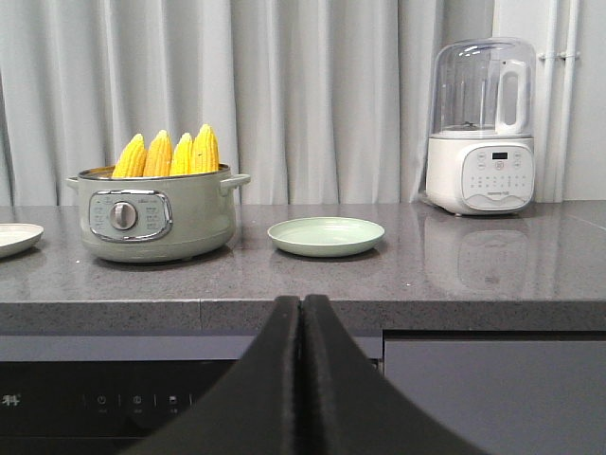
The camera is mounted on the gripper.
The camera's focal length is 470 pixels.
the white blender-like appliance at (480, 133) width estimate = 22.1 centimeters.
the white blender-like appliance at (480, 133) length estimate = 35.4 centimeters.
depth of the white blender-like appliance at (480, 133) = 97.7 centimeters.
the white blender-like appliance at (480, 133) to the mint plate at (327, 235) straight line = 41.1 centimeters.
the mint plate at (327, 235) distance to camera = 82.3 centimeters.
